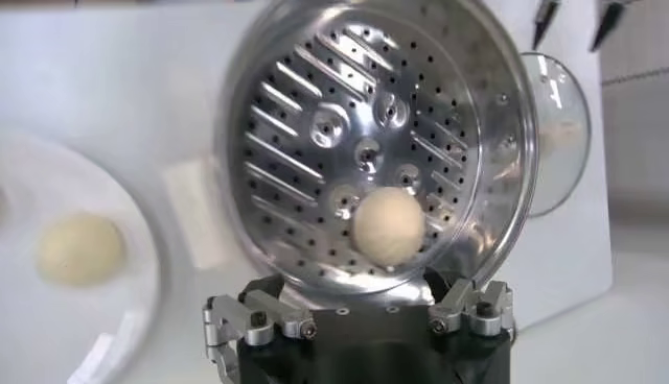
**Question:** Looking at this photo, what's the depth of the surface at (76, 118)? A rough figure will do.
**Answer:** approximately 384 mm

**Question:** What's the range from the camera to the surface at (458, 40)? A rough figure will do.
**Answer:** approximately 345 mm

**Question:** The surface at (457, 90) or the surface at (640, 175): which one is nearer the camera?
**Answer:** the surface at (457, 90)

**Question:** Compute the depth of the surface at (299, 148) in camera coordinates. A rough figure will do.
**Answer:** approximately 326 mm

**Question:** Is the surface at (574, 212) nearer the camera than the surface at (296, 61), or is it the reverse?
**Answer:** the surface at (296, 61)

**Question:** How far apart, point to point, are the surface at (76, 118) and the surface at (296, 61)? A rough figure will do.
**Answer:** approximately 268 mm

